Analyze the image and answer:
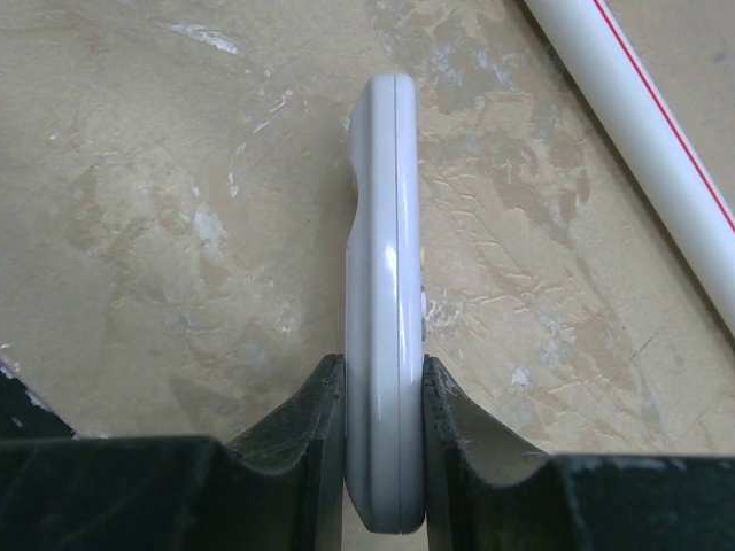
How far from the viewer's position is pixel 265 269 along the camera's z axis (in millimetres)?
179

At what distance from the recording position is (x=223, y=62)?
0.183 m

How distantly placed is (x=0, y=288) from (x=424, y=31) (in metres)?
0.179

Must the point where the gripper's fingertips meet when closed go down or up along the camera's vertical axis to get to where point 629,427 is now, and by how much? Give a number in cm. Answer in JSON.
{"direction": "down", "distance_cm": 3.9}

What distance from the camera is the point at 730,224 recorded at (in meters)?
0.206

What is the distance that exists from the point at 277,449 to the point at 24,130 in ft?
0.483

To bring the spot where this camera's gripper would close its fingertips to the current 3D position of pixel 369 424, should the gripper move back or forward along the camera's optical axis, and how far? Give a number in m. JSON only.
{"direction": "back", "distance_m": 0.024}

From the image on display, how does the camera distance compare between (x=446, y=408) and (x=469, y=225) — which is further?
(x=469, y=225)

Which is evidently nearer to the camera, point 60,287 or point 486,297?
point 60,287

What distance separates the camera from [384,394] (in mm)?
124

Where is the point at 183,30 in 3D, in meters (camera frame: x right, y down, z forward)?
(-0.065, -0.087, 0.180)

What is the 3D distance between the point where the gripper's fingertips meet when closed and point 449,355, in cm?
5.4

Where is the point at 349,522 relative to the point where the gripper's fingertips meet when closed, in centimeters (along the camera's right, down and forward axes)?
(-1.2, 6.0, 2.8)

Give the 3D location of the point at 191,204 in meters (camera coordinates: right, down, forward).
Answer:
(-0.060, -0.024, 0.174)

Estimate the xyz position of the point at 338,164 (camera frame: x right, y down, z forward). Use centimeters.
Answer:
(-1.1, -4.2, 19.0)

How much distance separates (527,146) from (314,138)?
0.094 meters

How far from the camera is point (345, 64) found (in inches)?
7.71

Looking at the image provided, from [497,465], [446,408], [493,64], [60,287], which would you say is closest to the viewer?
[497,465]

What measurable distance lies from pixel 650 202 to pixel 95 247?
233 millimetres

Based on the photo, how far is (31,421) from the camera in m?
0.156

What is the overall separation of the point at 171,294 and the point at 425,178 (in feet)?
0.341

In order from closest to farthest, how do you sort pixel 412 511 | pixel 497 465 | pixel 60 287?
1. pixel 497 465
2. pixel 412 511
3. pixel 60 287

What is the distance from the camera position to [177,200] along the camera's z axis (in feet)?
0.568

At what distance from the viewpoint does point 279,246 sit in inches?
7.13

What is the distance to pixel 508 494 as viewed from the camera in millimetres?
44

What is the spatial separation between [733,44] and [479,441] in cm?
29.6

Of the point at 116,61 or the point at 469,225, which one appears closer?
the point at 116,61
